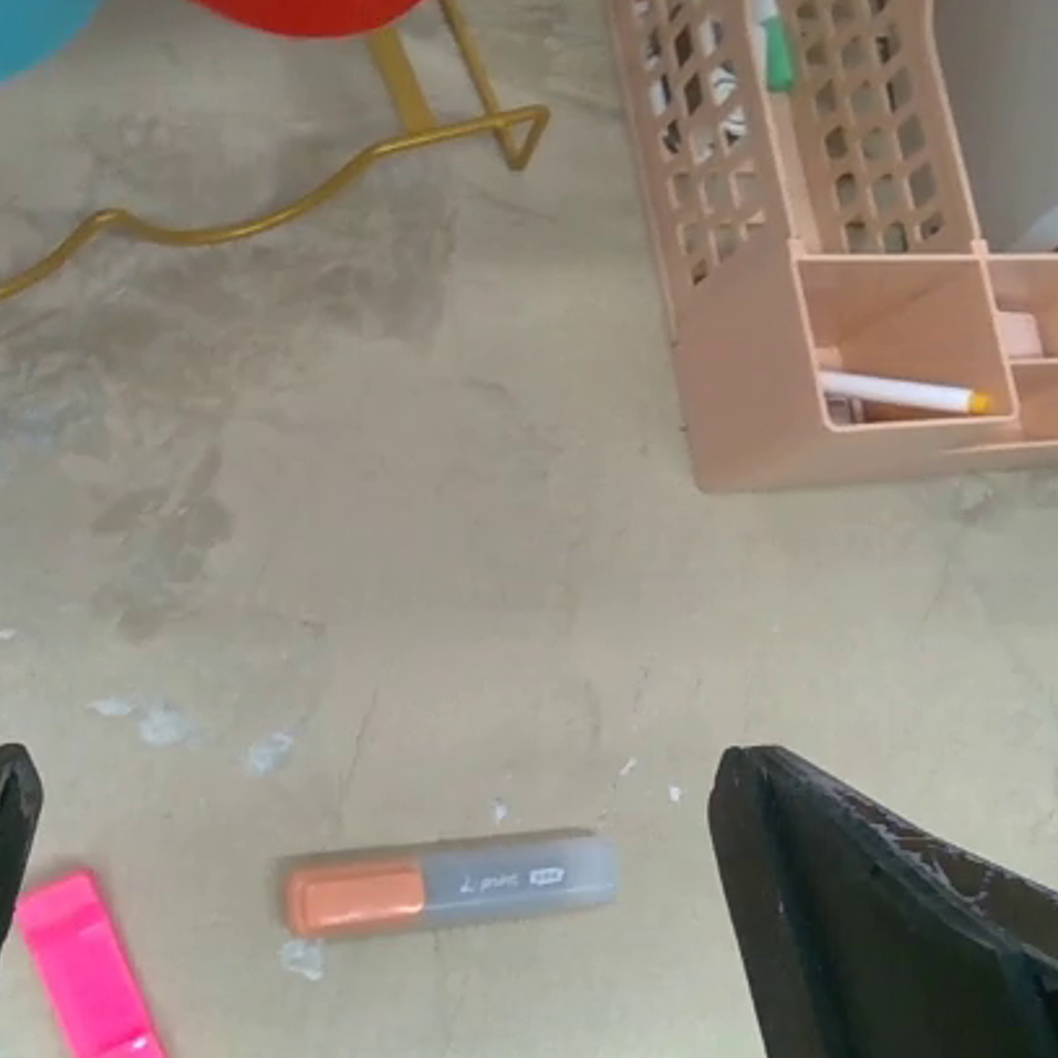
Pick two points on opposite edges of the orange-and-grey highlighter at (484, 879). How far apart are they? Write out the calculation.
True size ≈ 12.2 cm
Endpoints: (284, 901), (618, 866)
Size in pixels = √((618 - 284)² + (901 - 866)²) = 336 px
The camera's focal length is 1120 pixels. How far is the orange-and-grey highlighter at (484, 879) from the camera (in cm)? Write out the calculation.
Distance from the camera = focal length × true size / size in pixels = 1120 × 12.2 / 336 = 40.7 cm
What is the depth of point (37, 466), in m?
0.385
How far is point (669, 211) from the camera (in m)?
0.458
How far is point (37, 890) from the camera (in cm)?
35.2
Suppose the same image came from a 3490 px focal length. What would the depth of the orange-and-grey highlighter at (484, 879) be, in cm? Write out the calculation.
Distance from the camera = focal length × true size / size in pixels = 3490 × 12.2 / 336 = 126.7 cm
